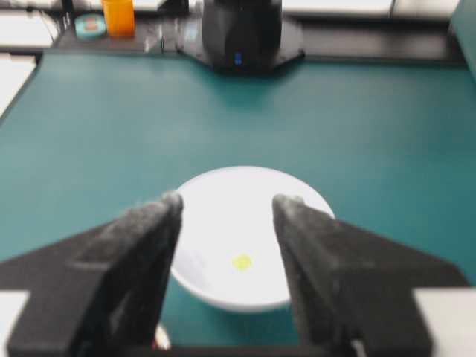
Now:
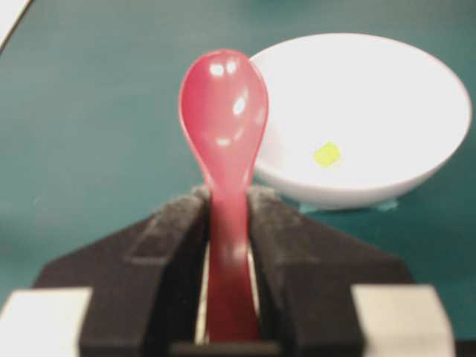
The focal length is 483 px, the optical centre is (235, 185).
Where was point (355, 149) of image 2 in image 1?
[264, 259]
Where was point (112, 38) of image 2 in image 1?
[90, 126]
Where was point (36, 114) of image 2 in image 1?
[16, 192]
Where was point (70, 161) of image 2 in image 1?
[38, 240]
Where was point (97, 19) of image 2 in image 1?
[81, 105]
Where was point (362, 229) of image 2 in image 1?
[256, 328]
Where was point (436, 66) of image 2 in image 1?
[327, 208]
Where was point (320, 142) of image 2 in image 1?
[239, 250]
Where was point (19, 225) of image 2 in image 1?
out of view
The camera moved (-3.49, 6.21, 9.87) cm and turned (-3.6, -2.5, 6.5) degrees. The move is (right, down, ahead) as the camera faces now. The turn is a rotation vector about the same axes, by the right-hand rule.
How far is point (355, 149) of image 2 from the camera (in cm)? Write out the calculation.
Same point in image 1: (264, 259)
Lens distortion: small
Corrected for the turn = (264, 259) rotated by (3.6, 2.5, -6.5) degrees = (291, 224)
Disparity in y = 224 − 149 = 75 px
Pixels from centre = 224 − 185 = 39 px
Depth = (focal length × move down − pixels from centre × move ahead) ÷ disparity = (483 × 6.21 − 39 × 9.87) ÷ 75 = (2999.43 − 384.93) ÷ 75 = 2614.5 ÷ 75 = 34.9 cm
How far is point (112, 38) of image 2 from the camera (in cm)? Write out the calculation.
Same point in image 1: (90, 126)
Lens distortion: small
Corrected for the turn = (90, 126) rotated by (3.6, 2.5, -6.5) degrees = (104, 112)
Disparity in y = 112 − 38 = 74 px
Pixels from centre = 112 − 185 = -73 px
Depth = (focal length × move down − pixels from centre × move ahead) ÷ disparity = (483 × 6.21 − (-73) × 9.87) ÷ 74 = (2999.43 − (-720.51)) ÷ 74 = 3719.94 ÷ 74 = 50.3 cm
